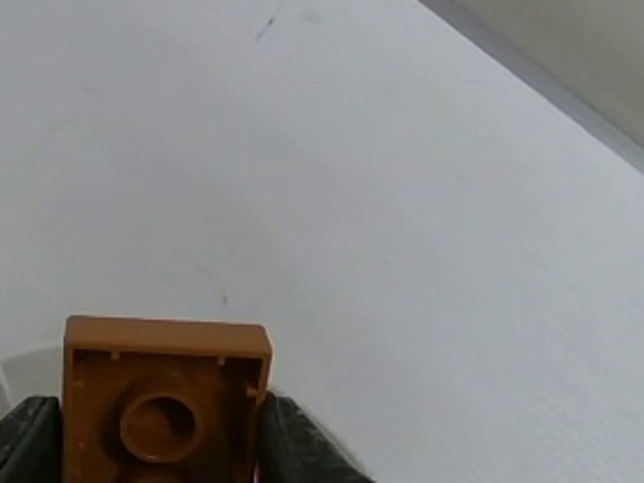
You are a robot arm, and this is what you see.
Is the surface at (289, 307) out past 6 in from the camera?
Yes
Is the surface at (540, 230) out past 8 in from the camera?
Yes
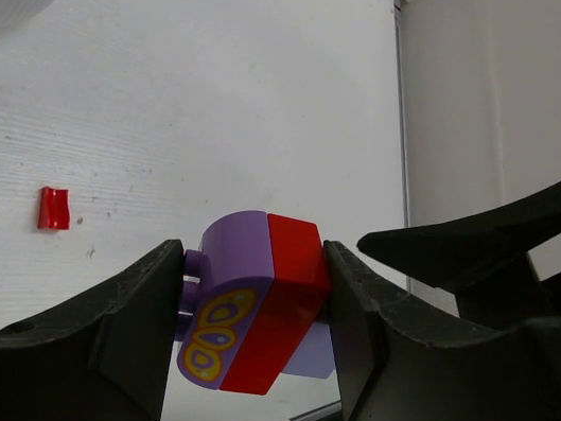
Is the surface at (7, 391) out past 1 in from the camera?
Yes
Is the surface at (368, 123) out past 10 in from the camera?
Yes
